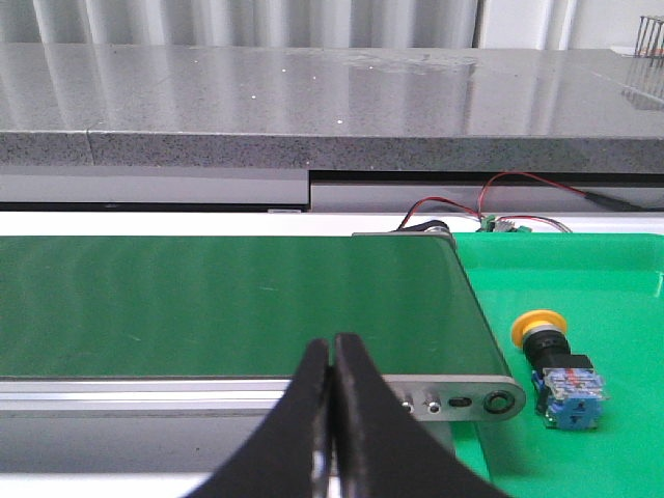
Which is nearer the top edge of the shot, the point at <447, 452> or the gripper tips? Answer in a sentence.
The gripper tips are closer to the top edge than the point at <447, 452>.
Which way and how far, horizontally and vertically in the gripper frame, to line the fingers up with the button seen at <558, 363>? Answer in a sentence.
Aligning the claw with the button seen at <558, 363> in the gripper's frame takes 5.5 inches to the right and 4.6 inches down.
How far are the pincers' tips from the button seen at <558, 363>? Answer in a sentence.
The button seen at <558, 363> is located 10.0 inches from the end effector's fingertips.
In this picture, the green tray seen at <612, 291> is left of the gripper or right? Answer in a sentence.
Horizontally, the green tray seen at <612, 291> is offset from the gripper to the right.
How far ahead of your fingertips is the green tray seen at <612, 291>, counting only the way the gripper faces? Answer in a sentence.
The remaining forward travel before the fingers are even with the green tray seen at <612, 291> is 12.0 inches.
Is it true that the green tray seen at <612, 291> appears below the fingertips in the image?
No.
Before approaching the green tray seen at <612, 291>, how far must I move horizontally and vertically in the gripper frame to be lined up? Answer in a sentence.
In gripper coordinates, pointing the fingers straight at the green tray seen at <612, 291> calls for a shift of 9.5 inches to the right and 5.1 inches down.
